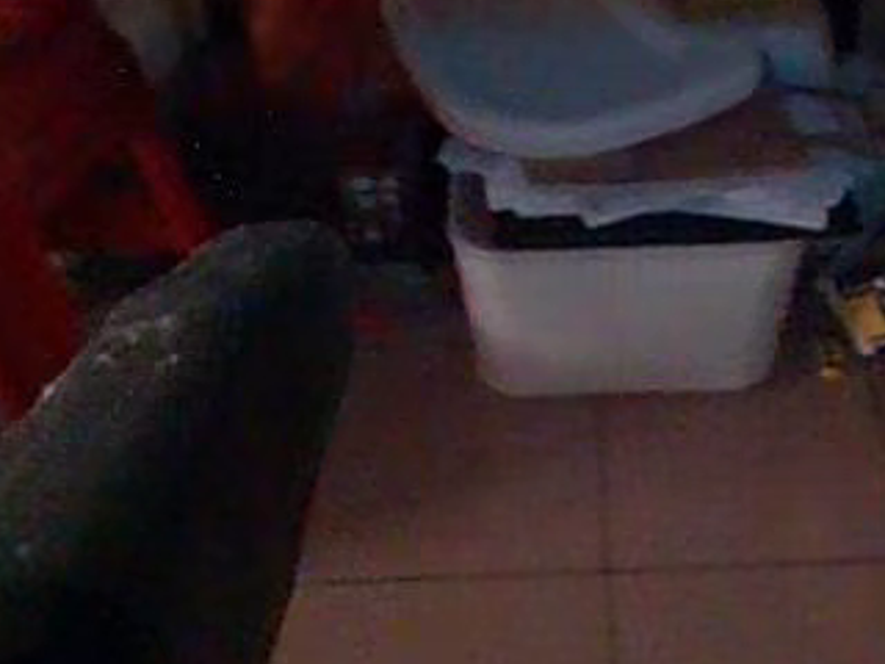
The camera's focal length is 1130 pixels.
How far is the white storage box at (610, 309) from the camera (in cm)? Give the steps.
Actual size ≈ 29.1 cm
Endpoints: (460, 282), (775, 340)
Apparent size = √((775 - 460)² + (340 - 282)²) = 320 px
Depth = focal length × actual size / apparent size = 1130 × 29.1 / 320 = 102.8 cm
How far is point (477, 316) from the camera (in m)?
0.98
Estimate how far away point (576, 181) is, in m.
0.90
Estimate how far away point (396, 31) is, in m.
0.97
